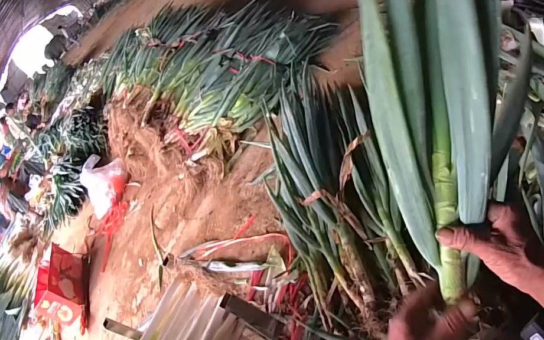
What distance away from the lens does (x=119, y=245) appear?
180.8cm

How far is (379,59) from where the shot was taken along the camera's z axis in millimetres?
337

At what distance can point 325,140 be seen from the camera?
109.0 cm

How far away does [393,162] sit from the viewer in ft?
1.141

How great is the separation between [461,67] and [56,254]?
7.349 ft

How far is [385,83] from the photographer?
33.3 centimetres

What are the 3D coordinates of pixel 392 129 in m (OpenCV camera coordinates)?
(0.117, -0.041, 0.340)

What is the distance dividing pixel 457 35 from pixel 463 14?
2.2 cm

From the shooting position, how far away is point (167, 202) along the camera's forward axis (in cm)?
176.8

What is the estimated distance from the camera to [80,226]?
2328 mm

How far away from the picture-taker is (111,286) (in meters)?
1.687

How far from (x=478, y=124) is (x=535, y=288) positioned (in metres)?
0.173

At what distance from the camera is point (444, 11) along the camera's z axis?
11.55 inches

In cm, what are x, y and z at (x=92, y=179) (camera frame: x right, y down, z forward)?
(-115.8, 4.5, 212.1)

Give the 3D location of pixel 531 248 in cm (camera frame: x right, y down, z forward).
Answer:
(24.6, 7.6, 27.7)

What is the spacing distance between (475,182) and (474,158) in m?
0.025

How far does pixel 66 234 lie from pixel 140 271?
49.04 inches
